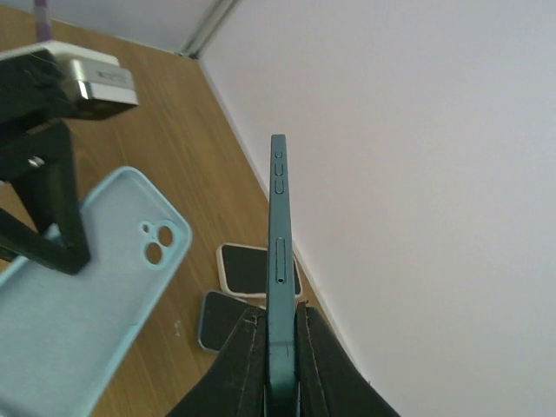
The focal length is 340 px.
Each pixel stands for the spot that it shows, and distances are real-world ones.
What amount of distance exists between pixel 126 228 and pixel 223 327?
231mm

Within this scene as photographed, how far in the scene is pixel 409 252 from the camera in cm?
49.6

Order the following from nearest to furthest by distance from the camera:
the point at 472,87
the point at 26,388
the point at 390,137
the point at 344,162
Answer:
the point at 26,388, the point at 472,87, the point at 390,137, the point at 344,162

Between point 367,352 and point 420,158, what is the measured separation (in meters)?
0.32

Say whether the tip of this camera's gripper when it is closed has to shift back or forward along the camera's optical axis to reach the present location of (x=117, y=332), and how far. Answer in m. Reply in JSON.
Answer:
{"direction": "forward", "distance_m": 0.094}

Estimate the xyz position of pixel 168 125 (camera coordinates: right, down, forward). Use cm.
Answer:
(-17.4, -13.2, 53.1)

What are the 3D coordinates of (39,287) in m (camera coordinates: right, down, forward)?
(-0.126, 0.041, 0.177)

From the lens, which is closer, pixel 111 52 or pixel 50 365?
pixel 50 365

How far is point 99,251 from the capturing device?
0.672ft

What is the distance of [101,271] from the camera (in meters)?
0.20

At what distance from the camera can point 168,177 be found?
0.48m

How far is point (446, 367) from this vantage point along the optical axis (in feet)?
1.59

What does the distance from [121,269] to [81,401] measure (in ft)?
0.24

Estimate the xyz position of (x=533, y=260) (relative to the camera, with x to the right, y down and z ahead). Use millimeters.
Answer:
(307, 61, 405)

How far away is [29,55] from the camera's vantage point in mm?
140

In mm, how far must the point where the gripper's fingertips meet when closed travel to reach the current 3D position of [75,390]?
131

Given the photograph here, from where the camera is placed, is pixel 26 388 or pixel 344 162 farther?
pixel 344 162

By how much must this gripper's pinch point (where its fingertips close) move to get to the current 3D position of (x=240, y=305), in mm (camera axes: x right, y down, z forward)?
(-52, 92, 348)

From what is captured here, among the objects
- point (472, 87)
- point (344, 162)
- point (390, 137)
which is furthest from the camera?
point (344, 162)

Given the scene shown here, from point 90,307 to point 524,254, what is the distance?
0.46 m

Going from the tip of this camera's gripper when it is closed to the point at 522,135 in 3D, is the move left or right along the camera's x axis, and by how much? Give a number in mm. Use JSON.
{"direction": "right", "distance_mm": 286}

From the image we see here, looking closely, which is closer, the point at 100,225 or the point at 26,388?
the point at 26,388

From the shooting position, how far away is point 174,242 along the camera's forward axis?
0.26m

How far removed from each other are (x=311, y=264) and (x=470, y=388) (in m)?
0.29

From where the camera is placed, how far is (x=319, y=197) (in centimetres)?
57.7

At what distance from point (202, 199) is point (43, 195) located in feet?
1.06

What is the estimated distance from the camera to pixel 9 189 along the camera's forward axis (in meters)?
0.33
